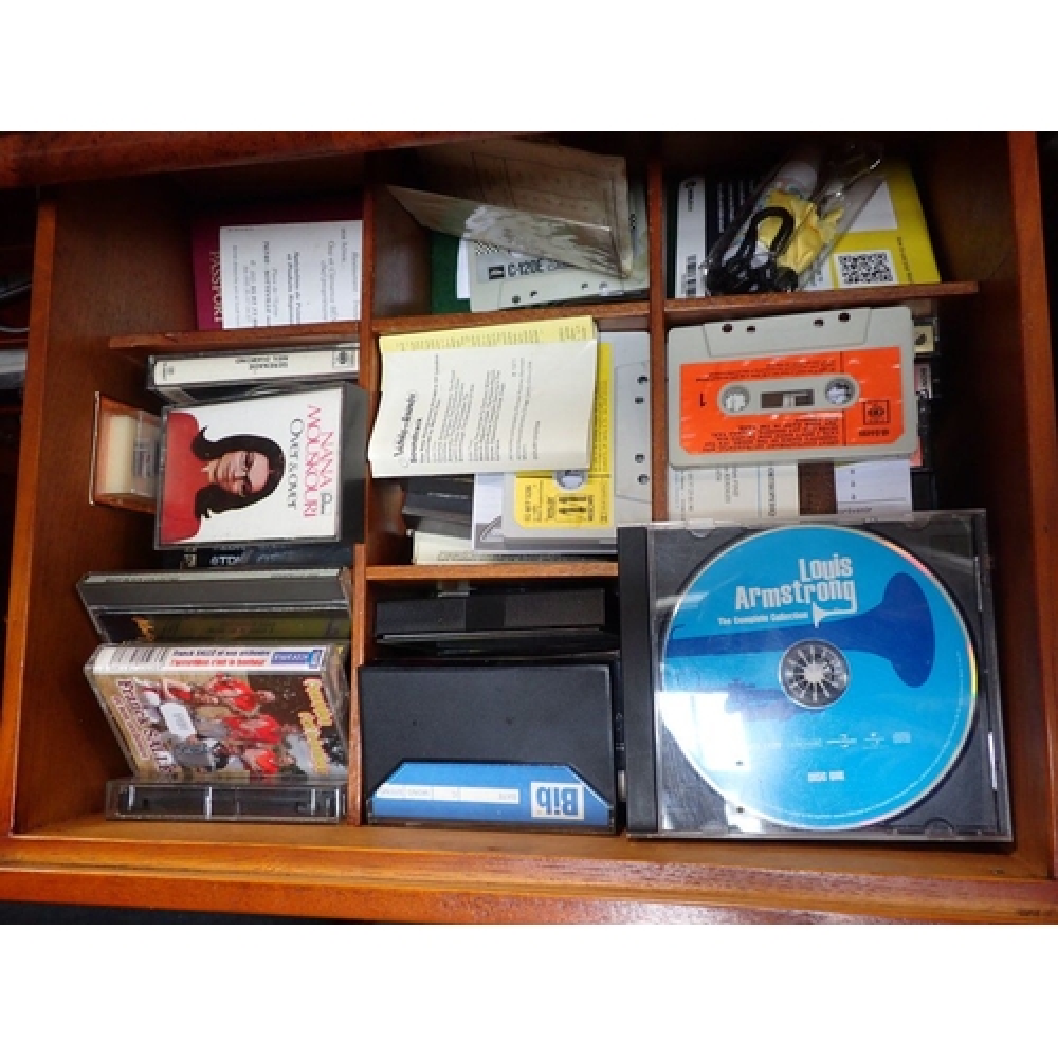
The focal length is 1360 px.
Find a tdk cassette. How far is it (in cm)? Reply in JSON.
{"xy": [794, 388], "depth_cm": 56.2}
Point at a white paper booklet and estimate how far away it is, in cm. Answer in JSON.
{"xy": [485, 405], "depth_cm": 57.3}
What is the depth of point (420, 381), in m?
0.583
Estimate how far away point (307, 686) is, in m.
0.557
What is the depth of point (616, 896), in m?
0.486
